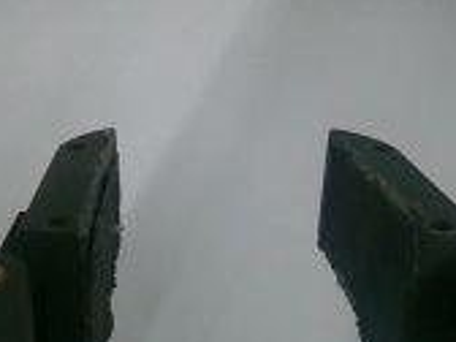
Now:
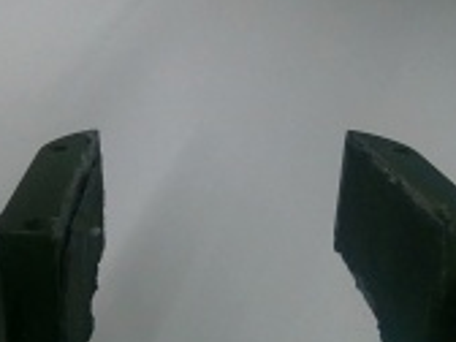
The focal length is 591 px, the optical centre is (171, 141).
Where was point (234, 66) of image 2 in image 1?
[204, 50]
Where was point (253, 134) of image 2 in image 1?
[226, 123]
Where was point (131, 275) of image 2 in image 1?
hidden
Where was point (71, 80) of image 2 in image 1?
[30, 71]
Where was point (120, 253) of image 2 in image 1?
hidden
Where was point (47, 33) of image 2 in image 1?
[3, 21]
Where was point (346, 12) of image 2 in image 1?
out of view
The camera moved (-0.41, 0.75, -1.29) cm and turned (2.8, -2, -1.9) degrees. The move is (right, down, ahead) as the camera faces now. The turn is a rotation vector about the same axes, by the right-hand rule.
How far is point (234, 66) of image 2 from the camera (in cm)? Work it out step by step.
In image 1: (204, 50)
Lens distortion: small
Corrected for the turn = (204, 50) rotated by (-2.8, 2, 1.9) degrees = (227, 81)
Disparity in y = 81 - 66 = 15 px
Pixels from centre = 81 - 141 = -60 px
Depth = (focal length * move down - pixels from centre * move ahead) / disparity = (591 * 0.75 - (-60) * (-1.29)) / 15 = (443.25 - 77.4) / 15 = 365.85 / 15 = 24.4 cm
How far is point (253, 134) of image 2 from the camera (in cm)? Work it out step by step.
In image 1: (226, 123)
Lens distortion: small
Corrected for the turn = (226, 123) rotated by (-2.8, 2, 1.9) degrees = (247, 154)
Disparity in y = 154 - 134 = 20 px
Pixels from centre = 154 - 141 = 13 px
Depth = (focal length * move down - pixels from centre * move ahead) / disparity = (591 * 0.75 - 13 * (-1.29)) / 20 = (443.25 - (-16.77)) / 20 = 460.02 / 20 = 23.0 cm
